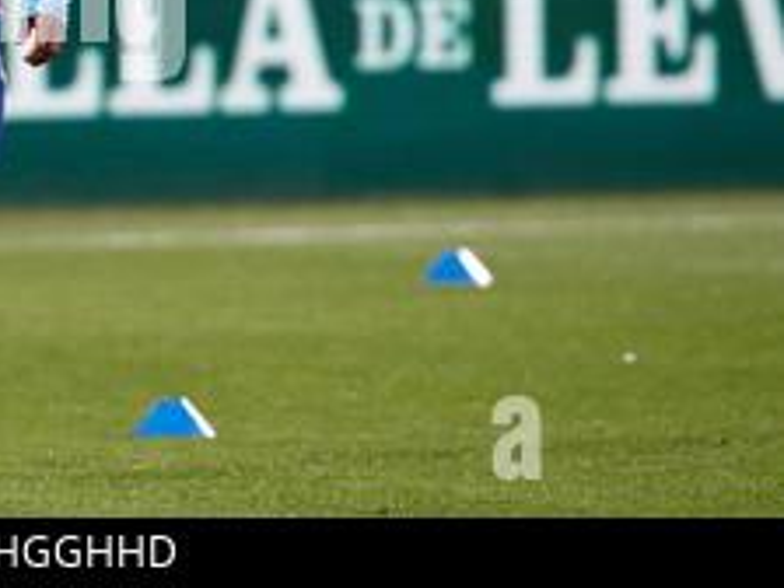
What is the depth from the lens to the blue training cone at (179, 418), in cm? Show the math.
Opposite edges: (133, 429), (215, 430)
Physical size across the line of sight ≈ 23.1 cm
Size in pixels = √((215 − 133)² + (430 − 429)²) = 82 px
Focal length ≈ 4270 px
Distance = focal length × physical size ÷ size in pixels = 4270 × 23.1 ÷ 82 = 1202.9 cm
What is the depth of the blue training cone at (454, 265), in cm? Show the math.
Opposite edges: (423, 274), (494, 277)
Physical size across the line of sight ≈ 26.0 cm
Size in pixels = √((494 − 423)² + (277 − 274)²) = 71 px
Distance = focal length × physical size ÷ size in pixels = 4270 × 26.0 ÷ 71 = 1563.7 cm
